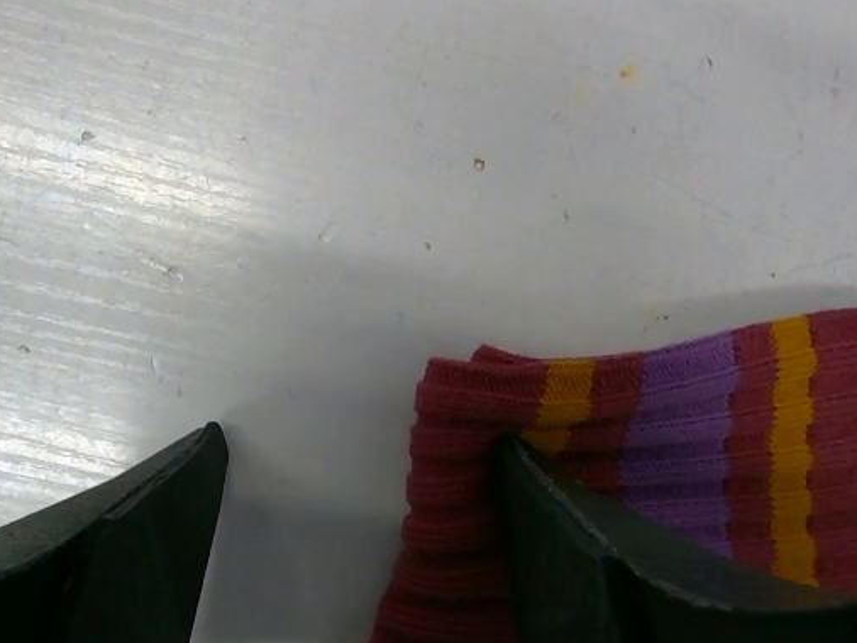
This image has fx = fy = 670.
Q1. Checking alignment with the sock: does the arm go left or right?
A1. Right.

